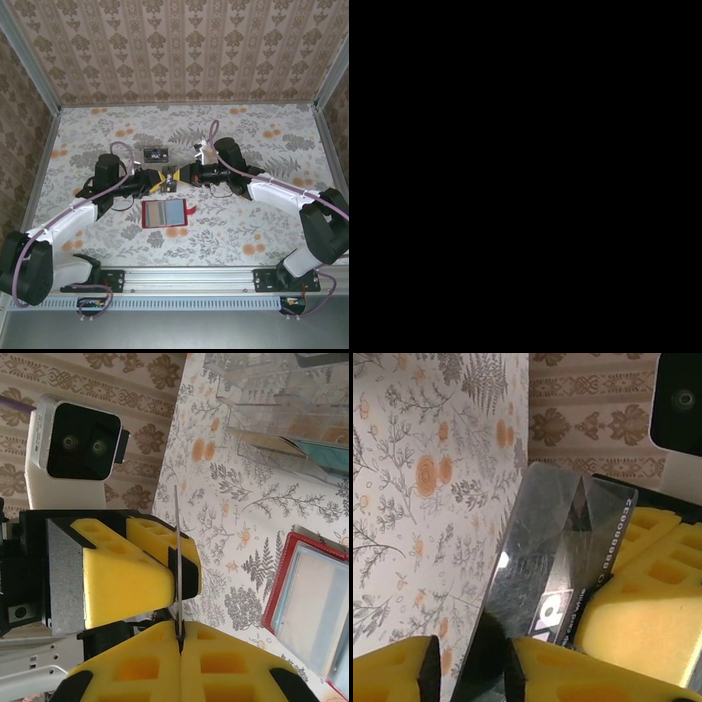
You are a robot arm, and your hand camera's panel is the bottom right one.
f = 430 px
The distance of the black credit card at (555, 552) from the surface at (600, 678) is about 1.3 inches.
The black credit card at (555, 552) lies at roughly 4.0 inches from the camera.
The straight-line distance between the surface at (691, 482) and the surface at (419, 646) is 5.5 inches.
